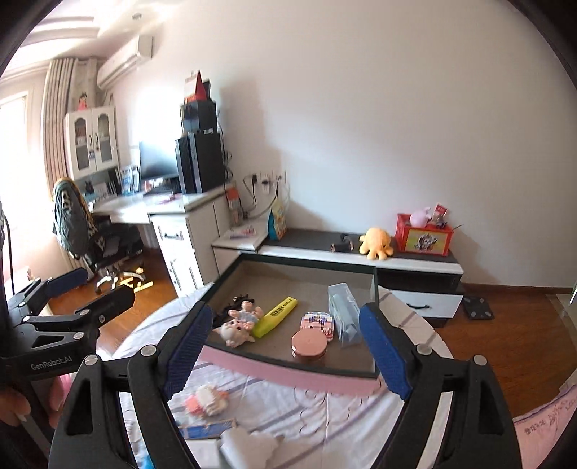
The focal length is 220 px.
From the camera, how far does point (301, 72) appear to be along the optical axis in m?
1.056

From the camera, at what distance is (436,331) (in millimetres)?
1072

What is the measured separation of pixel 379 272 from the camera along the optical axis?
3.590 feet

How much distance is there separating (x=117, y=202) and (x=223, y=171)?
3.385 ft

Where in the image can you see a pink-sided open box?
(288, 377)

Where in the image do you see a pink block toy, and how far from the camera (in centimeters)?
[319,320], 33.0 centimeters

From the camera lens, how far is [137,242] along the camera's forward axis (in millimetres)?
1580

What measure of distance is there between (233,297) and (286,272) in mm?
119

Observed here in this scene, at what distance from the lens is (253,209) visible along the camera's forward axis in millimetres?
1533

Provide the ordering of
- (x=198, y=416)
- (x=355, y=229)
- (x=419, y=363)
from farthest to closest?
(x=355, y=229)
(x=198, y=416)
(x=419, y=363)

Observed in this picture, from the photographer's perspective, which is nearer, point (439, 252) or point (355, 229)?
point (439, 252)

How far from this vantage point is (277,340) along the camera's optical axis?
32.5 centimetres

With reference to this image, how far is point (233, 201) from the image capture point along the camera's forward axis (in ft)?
4.692

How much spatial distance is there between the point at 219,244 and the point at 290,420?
1185 mm

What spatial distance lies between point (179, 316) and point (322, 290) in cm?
28.4

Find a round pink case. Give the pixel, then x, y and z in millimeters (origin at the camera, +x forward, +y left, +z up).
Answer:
(309, 342), at (260, -32, -119)

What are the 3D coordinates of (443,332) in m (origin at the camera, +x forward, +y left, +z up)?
(1.046, -0.991, -0.527)

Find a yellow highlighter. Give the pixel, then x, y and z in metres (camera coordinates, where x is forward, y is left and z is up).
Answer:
(275, 316), at (0.352, 0.014, -0.113)

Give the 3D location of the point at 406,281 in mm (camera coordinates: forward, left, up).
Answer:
(1069, -664, -186)

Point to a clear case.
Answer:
[344, 314]

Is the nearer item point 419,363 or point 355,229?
point 419,363

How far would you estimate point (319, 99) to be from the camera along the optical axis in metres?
1.110

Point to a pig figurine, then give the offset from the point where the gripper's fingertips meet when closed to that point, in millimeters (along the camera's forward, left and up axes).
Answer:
(237,326), offset (183, 70, -82)
